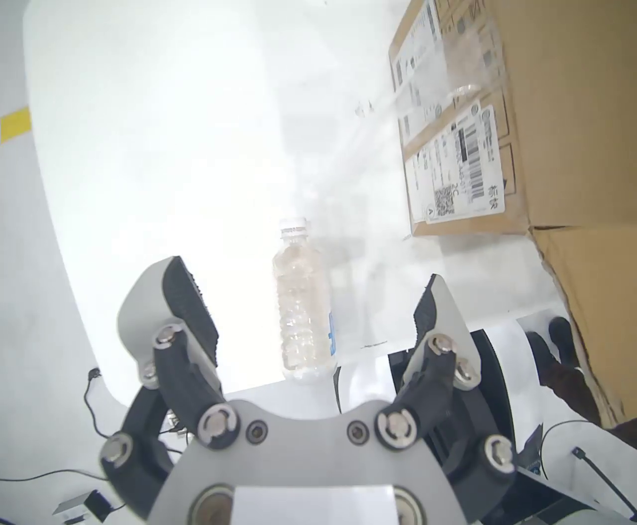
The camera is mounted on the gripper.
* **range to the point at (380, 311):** 12 inches
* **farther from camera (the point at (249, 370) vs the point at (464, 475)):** the point at (249, 370)
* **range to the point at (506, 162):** 6 inches
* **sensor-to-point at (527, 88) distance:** 5 inches
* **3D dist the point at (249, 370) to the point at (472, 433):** 11 inches
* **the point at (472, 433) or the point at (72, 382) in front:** the point at (472, 433)
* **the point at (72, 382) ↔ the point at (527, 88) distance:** 58 inches
